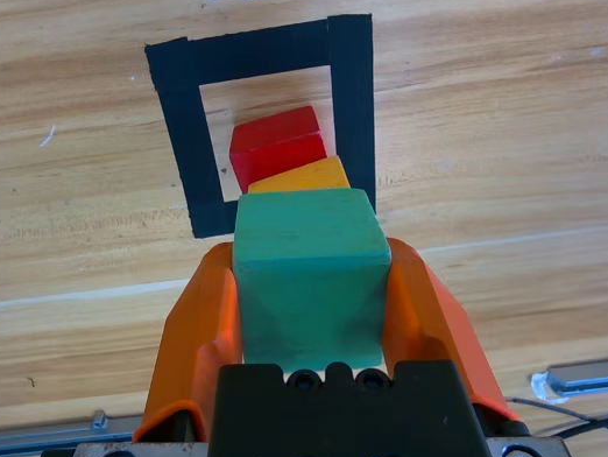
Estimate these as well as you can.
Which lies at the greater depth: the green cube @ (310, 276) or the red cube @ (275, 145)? The red cube.
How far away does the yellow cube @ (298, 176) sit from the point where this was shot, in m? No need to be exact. 0.18 metres.
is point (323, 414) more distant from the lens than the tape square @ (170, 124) Nope.
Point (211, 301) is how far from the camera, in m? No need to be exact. 0.11 metres.
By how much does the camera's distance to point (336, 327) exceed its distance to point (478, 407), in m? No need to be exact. 0.04 metres.
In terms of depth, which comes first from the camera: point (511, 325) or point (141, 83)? Point (141, 83).
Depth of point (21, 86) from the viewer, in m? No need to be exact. 0.21 metres.
